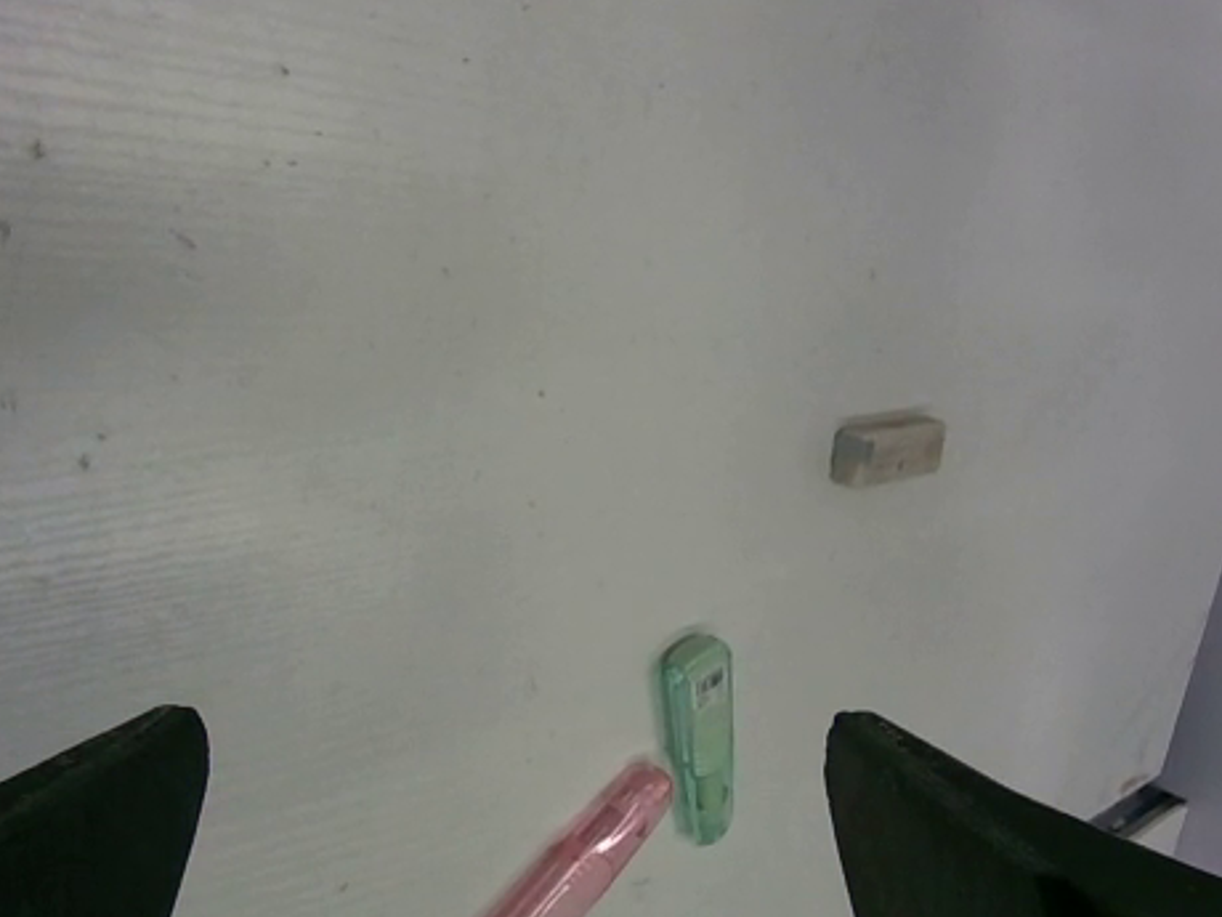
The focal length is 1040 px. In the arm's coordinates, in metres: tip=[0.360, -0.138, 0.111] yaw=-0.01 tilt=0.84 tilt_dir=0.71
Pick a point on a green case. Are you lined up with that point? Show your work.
Green case: pixel (697, 687)
Where the gripper would land if lowered straight down: (204, 546)
Error right in the image ~ 0.153 m
Error up in the image ~ -0.078 m
Image right, in the arm's axes = (cos(yaw), sin(yaw)) = (cos(-0.01), sin(-0.01)) = (1.000, -0.010)
Image up, in the arm's axes = (-sin(yaw), cos(yaw)) = (0.010, 1.000)
Move = error right * image right + error up * image up = 0.153 * (1.000, -0.010) + (-0.078) * (0.010, 1.000) = (0.152, -0.080) m
New position = tip + move = (0.360, -0.138) + (0.152, -0.080) = (0.512, -0.218) m
Length of the move = sqrt(0.152**2 + (-0.080)**2) = 0.172 m
Lined up (within 0.02 m)? 0.172 >= 0.02, so no
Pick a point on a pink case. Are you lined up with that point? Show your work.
Pink case: pixel (537, 913)
Where the gripper would land if lowered straight down: (204, 546)
Error right in the image ~ 0.087 m
Error up in the image ~ -0.139 m
Image right, in the arm's axes = (cos(yaw), sin(yaw)) = (cos(-0.01), sin(-0.01)) = (1.000, -0.010)
Image up, in the arm's axes = (-sin(yaw), cos(yaw)) = (0.010, 1.000)
Move = error right * image right + error up * image up = 0.087 * (1.000, -0.010) + (-0.139) * (0.010, 1.000) = (0.086, -0.140) m
New position = tip + move = (0.360, -0.138) + (0.086, -0.140) = (0.446, -0.278) m
Length of the move = sqrt(0.086**2 + (-0.140)**2) = 0.164 m
Lined up (within 0.02 m)? 0.164 >= 0.02, so no
